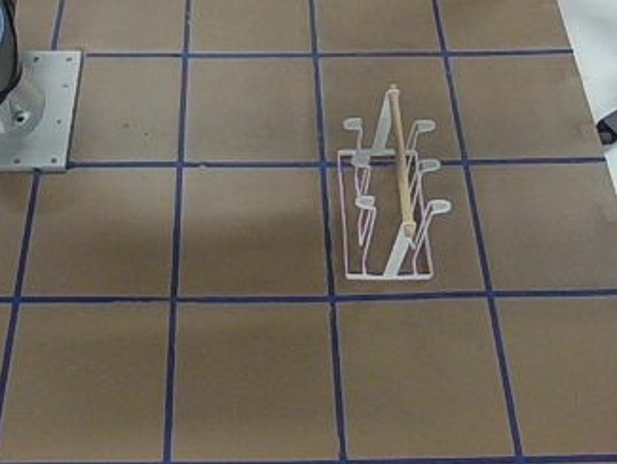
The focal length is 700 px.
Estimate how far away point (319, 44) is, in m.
1.313
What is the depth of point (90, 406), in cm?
98.6
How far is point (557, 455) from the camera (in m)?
0.950
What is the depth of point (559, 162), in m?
1.178
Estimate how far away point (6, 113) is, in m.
1.164
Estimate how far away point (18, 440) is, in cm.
96.5
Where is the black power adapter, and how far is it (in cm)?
(612, 128), 128.7 cm
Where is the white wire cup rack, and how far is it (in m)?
(397, 204), 0.937 m
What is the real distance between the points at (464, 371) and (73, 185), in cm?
68.0
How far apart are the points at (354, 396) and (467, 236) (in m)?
0.320
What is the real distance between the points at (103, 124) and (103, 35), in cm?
20.6
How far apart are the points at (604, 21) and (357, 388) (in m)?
0.964
